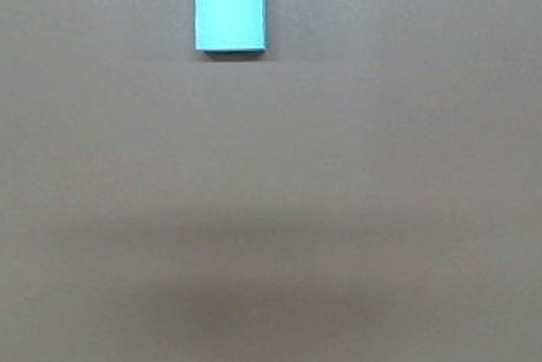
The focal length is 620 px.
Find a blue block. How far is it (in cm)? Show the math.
Pixel: (231, 5)
Opposite edges: (195, 16), (264, 16)
Apparent span = 264 - 195 = 69 px
Actual span ≈ 6.1 cm
Depth = focal length · actual span / apparent span = 620 · 6.1 / 69 = 54.8 cm
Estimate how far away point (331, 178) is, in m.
0.611
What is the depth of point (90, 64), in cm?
59.7
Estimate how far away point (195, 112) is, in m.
0.603
